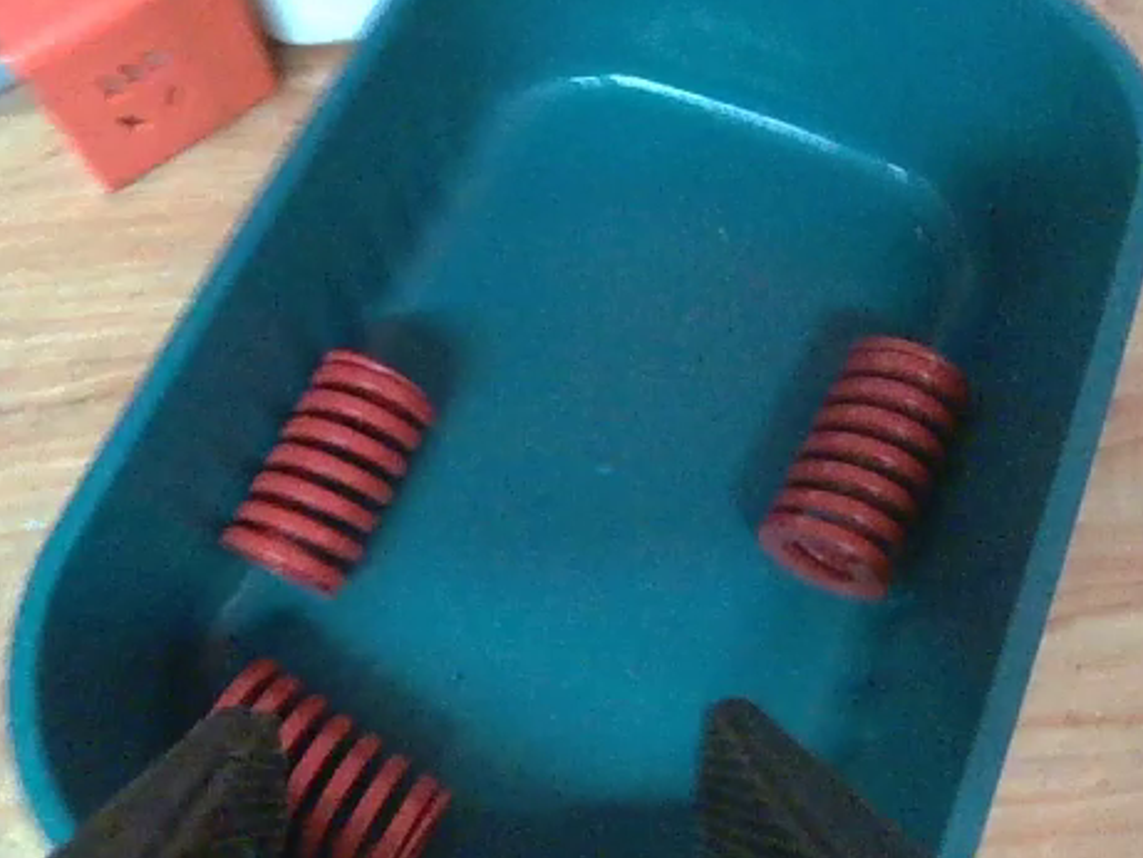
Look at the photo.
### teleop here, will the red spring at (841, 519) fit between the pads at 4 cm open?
yes

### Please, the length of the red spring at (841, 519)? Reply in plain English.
Maybe 5.8 cm.

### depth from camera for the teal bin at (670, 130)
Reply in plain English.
Somewhere near 26.7 cm.

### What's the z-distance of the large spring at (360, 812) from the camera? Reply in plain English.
Its depth is about 19.1 cm.

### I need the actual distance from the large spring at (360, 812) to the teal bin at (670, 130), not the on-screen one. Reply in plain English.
Somewhere around 19.2 cm.

